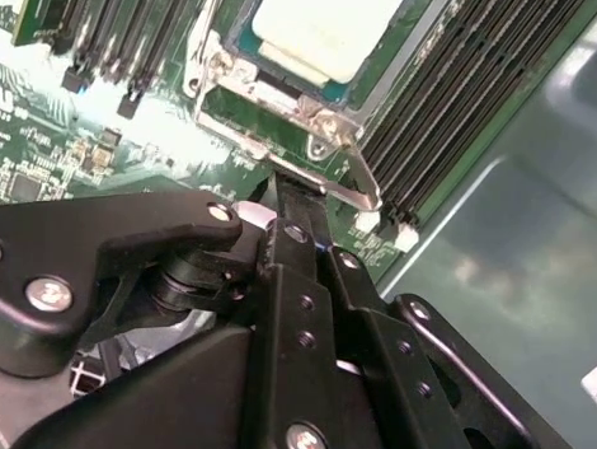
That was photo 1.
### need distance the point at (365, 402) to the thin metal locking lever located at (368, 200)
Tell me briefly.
Looks like 13.2 centimeters.

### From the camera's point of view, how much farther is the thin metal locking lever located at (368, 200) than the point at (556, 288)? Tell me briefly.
It's 4.7 centimeters farther away.

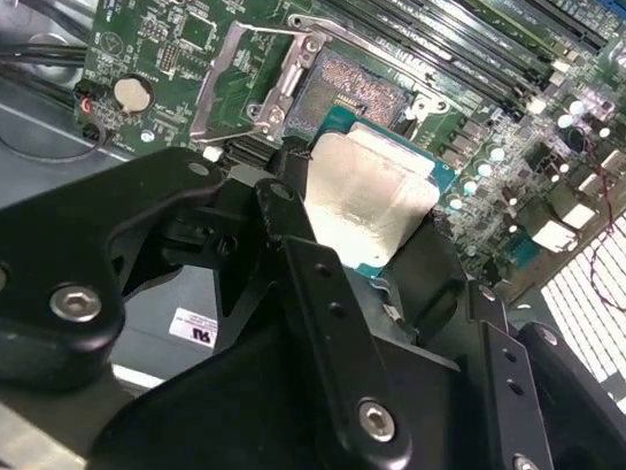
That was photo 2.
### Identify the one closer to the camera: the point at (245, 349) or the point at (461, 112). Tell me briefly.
I'd say the point at (245, 349).

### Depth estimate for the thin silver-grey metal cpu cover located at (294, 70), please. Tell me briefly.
The depth is 24.6 centimeters.

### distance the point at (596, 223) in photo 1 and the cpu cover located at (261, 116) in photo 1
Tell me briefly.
My estimate is 12.1 centimeters.

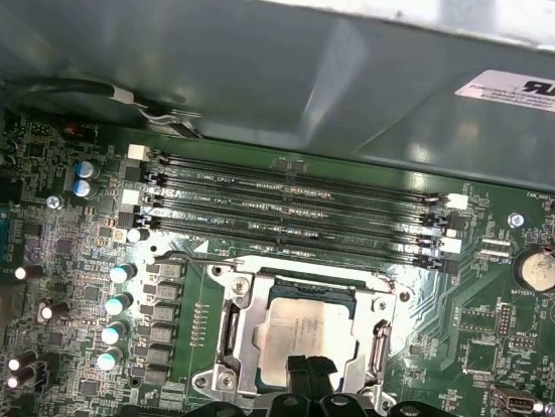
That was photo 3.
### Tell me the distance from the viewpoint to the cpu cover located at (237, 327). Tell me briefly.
The cpu cover located at (237, 327) sits about 19.0 centimeters away.

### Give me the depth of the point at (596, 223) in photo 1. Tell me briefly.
It's about 16.2 centimeters away.

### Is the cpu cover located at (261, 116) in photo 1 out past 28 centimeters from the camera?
no

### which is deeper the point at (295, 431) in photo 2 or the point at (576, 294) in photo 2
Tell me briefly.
That's the point at (576, 294) in photo 2.

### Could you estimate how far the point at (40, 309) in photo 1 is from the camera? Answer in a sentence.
The camera is 6.2 centimeters from the point at (40, 309) in photo 1.

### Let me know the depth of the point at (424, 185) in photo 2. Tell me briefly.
Looks like 13.9 centimeters.

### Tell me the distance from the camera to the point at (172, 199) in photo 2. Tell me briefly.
It's roughly 9.1 centimeters from the lens.

